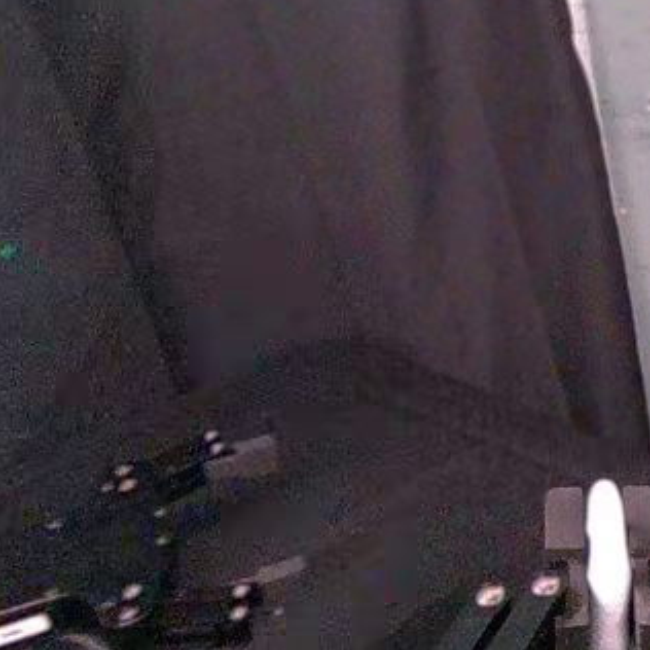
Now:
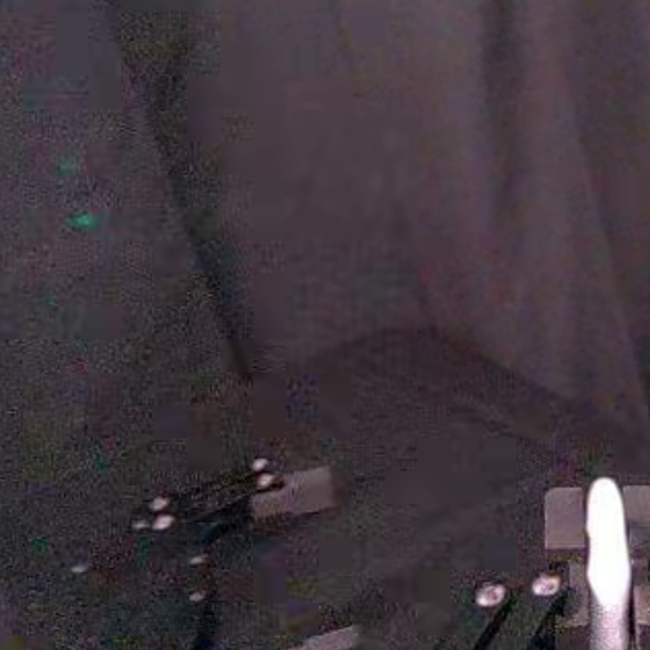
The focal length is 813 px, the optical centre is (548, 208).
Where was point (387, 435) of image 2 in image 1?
[325, 431]
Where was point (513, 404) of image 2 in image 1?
[441, 397]
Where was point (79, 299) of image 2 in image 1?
[17, 319]
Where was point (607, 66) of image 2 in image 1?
[518, 88]
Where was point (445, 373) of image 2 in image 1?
[376, 374]
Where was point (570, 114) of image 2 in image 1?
[485, 131]
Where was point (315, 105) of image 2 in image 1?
[245, 129]
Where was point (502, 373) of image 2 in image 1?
[430, 371]
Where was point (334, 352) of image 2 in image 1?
[267, 362]
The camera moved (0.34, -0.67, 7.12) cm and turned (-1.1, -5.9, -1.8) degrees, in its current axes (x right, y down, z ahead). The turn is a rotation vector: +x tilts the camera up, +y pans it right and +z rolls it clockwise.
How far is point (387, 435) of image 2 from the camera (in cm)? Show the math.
Same point in image 1: (325, 431)
Lens distortion: small
With the camera's turn undone = (325, 431) rotated by (1.1, 5.9, 1.8) degrees = (407, 404)
Parallax in y = 404 − 435 = -31 px
Pixels from centre = 404 − 208 = 196 px
Depth = (focal length × move down − pixels from centre × move ahead) / parallax = (813 × (-0.67) − 196 × 7.12) / (-31) = (-544.71 − 1395.52) / (-31) = -1940.23 / (-31) = 62.6 cm
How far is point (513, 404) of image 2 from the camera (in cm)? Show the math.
Same point in image 1: (441, 397)
Lens distortion: small
With the camera's turn undone = (441, 397) rotated by (1.1, 5.9, 1.8) degrees = (520, 377)
Parallax in y = 377 − 404 = -27 px
Pixels from centre = 377 − 208 = 169 px
Depth = (focal length × move down − pixels from centre × move ahead) / parallax = (813 × (-0.67) − 169 × 7.12) / (-27) = (-544.71 − 1203.28) / (-27) = -1747.99 / (-27) = 64.7 cm
